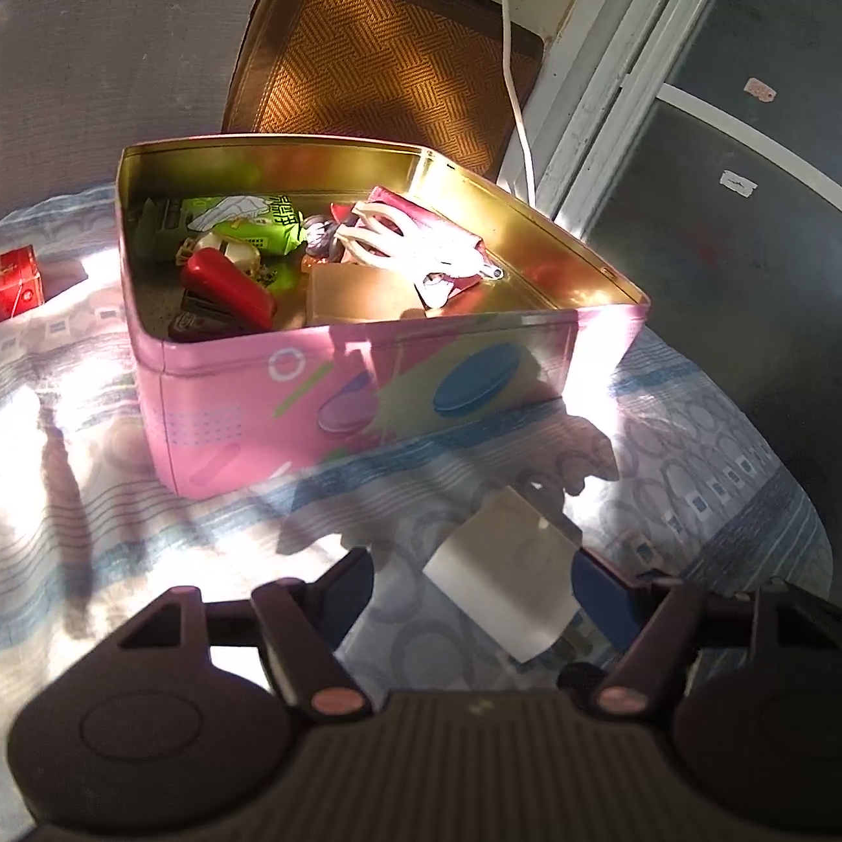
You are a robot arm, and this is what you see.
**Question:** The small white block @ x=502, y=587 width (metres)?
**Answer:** 0.053

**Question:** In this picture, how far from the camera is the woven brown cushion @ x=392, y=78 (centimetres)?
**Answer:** 36.4

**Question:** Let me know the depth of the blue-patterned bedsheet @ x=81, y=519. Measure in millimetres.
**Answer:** 133

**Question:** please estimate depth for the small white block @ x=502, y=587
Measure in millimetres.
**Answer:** 163

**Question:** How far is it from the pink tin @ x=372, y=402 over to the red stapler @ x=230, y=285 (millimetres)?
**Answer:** 104

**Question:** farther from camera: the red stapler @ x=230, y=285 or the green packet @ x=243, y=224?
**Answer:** green packet

